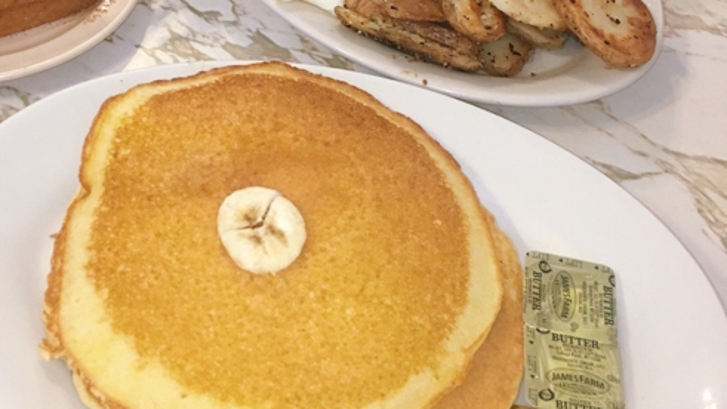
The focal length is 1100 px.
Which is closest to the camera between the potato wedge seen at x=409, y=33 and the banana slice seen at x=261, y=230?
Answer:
banana slice
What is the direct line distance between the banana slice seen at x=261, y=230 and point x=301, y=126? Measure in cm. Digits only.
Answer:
5.2
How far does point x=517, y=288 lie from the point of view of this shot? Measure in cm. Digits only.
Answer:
43.2
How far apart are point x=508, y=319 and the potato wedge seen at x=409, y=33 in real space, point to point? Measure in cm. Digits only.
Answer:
14.4
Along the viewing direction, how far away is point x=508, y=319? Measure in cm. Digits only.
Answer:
42.2
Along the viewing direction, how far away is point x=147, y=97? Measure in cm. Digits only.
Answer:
44.7
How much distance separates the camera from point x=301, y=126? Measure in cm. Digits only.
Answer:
43.9
